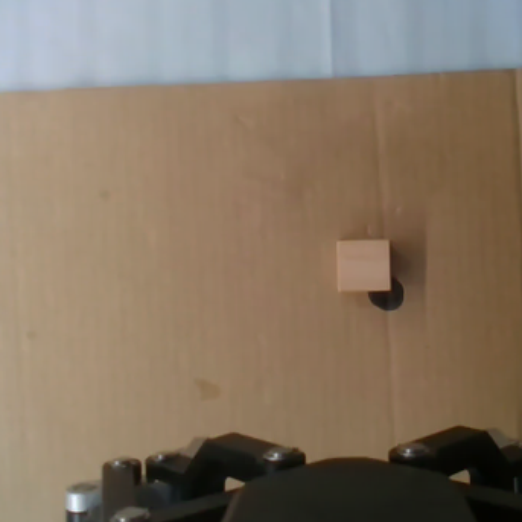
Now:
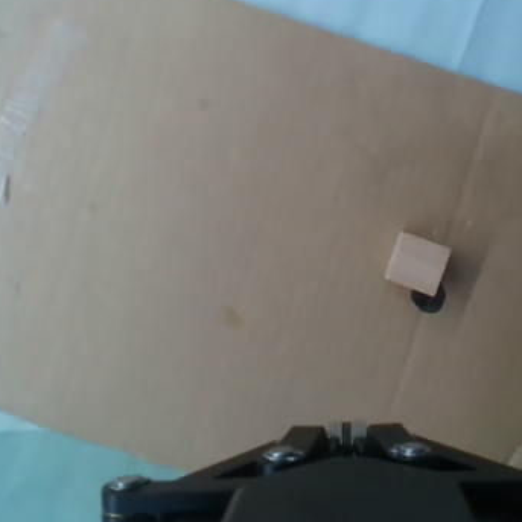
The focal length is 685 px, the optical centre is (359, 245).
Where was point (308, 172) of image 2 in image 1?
[228, 221]
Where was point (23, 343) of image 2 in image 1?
[11, 495]
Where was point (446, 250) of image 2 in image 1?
[384, 242]
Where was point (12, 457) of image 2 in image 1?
out of view
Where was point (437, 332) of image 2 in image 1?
[408, 325]
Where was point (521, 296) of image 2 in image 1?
[472, 259]
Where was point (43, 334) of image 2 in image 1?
[27, 479]
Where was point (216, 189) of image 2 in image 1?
[146, 271]
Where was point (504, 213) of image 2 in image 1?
[426, 189]
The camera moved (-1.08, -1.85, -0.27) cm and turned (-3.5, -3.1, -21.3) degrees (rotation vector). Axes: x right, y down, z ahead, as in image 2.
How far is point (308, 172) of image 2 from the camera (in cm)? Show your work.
Match in image 1: (228, 221)
Lens distortion: small
With the camera's turn undone = (228, 221) rotated by (3.5, 3.1, 21.3) degrees = (290, 141)
Parallax in y = 141 - 172 = -31 px
Pixels from centre = 141 - 245 = -104 px
Depth = (focal length * move down - pixels from centre * move ahead) / parallax = (685 * (-1.85) - (-104) * (-0.27)) / (-31) = (-1267.25 - 28.08) / (-31) = -1295.33 / (-31) = 41.8 cm
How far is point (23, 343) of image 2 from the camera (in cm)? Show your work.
Match in image 1: (11, 495)
Lens distortion: small
With the camera's turn undone = (11, 495) rotated by (3.5, 3.1, 21.3) degrees = (4, 314)
Parallax in y = 314 - 343 = -29 px
Pixels from centre = 314 - 245 = 69 px
Depth = (focal length * move down - pixels from centre * move ahead) / parallax = (685 * (-1.85) - 69 * (-0.27)) / (-29) = (-1267.25 - (-18.63)) / (-29) = -1248.62 / (-29) = 43.1 cm
